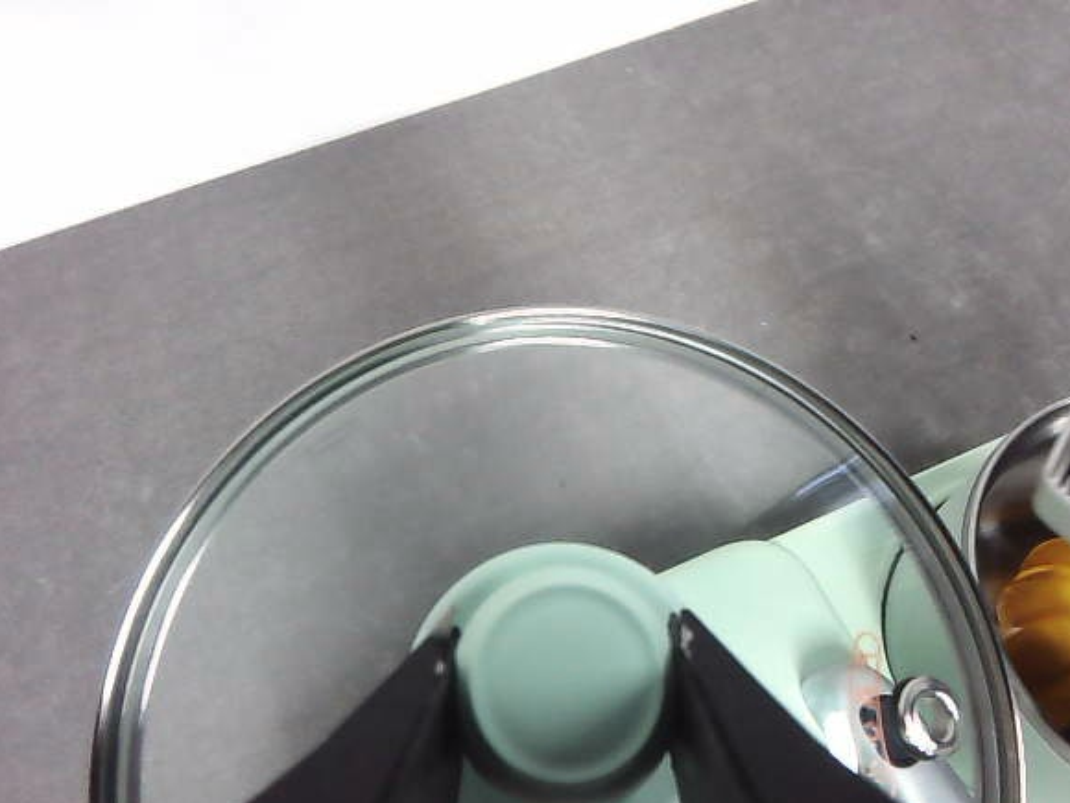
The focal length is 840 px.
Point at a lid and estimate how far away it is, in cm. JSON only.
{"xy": [524, 479], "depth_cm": 47.0}
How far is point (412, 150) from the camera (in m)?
0.557
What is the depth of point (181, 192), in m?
0.542
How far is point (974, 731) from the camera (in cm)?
14.1
